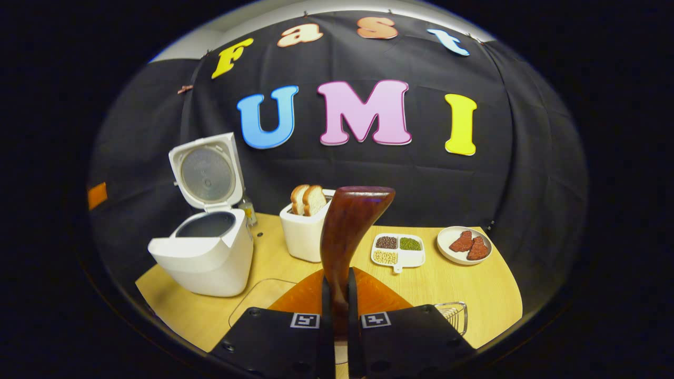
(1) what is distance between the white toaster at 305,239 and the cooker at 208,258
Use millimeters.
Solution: 252 mm
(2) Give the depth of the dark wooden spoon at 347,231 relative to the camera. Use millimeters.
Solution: 86 mm
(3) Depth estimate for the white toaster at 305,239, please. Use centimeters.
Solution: 42.0 cm
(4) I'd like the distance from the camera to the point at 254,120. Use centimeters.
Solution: 65.8 cm
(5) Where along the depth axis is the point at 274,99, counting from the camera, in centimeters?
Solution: 61.8 cm
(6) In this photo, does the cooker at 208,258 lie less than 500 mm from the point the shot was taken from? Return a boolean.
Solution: True
